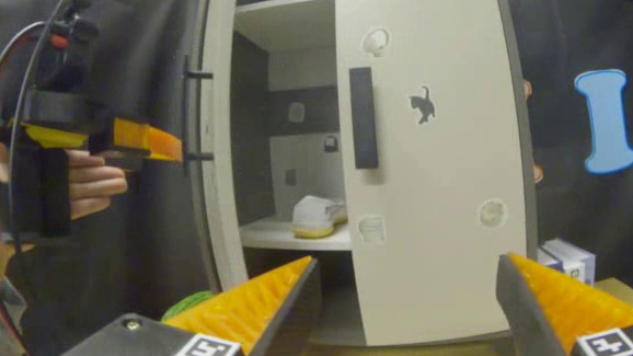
**Question:** the depth at the surface at (363, 195)?
a) 15.0 centimeters
b) 46.9 centimeters
c) 21.9 centimeters
d) 32.1 centimeters
**Answer:** b)

**Question:** Can you tell how far the surface at (578, 238) is from the camera?
a) 40.7 centimeters
b) 76.9 centimeters
**Answer:** b)

**Question:** Looking at this photo, is the surface at (525, 19) or the surface at (345, 34) farther from where the picture was taken?
a) the surface at (345, 34)
b) the surface at (525, 19)
**Answer:** b)

**Question:** How much larger is the depth of the surface at (593, 44) than that of the surface at (367, 265)?
a) 9.0 centimeters
b) 18.1 centimeters
**Answer:** b)

**Question:** what's the real distance the surface at (525, 19) to the surface at (578, 238)
a) 72.6 centimeters
b) 134.2 centimeters
**Answer:** a)

**Question:** the depth at the surface at (382, 353)?
a) 6.2 centimeters
b) 29.0 centimeters
c) 62.8 centimeters
d) 13.4 centimeters
**Answer:** c)

**Question:** Distance from the surface at (367, 265) to the surface at (593, 44)?
a) 161.8 centimeters
b) 87.1 centimeters
**Answer:** b)

